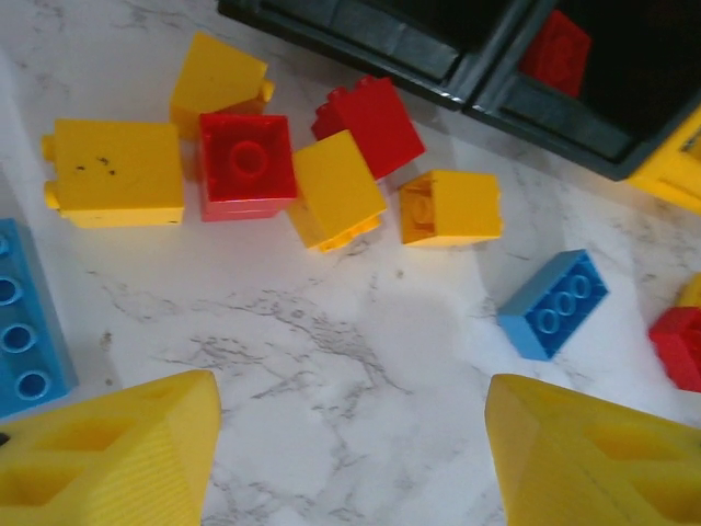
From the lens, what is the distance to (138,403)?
7.5 cm

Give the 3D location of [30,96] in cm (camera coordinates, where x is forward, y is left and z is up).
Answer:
(16.5, 12.4, 6.4)

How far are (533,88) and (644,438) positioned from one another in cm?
19.0

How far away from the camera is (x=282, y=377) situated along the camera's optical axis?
19.3cm

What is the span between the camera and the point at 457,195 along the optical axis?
202 millimetres

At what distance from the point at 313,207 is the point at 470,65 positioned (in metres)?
0.101

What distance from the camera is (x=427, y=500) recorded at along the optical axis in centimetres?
21.5

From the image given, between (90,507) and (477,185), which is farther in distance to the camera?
(477,185)

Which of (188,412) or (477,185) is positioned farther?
(477,185)

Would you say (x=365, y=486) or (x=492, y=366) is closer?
(x=365, y=486)

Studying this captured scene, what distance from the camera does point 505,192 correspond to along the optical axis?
0.255 meters

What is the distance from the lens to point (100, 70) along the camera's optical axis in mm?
176

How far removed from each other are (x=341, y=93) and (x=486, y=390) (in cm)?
17.2

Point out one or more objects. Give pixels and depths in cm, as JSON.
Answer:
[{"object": "long blue brick", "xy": [29, 318], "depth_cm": 14.2}]

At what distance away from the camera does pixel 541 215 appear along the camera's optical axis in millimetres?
265

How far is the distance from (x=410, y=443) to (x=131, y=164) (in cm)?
17.7

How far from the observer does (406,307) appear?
22.1 cm

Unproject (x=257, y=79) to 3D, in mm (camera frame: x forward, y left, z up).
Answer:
(169, 36, 72)
